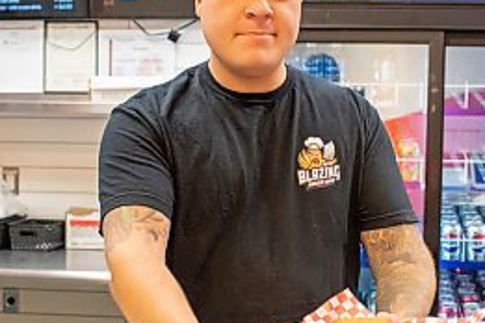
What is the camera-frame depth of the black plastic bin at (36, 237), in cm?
363.5
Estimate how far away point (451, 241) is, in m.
3.262
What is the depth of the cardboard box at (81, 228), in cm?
364.5
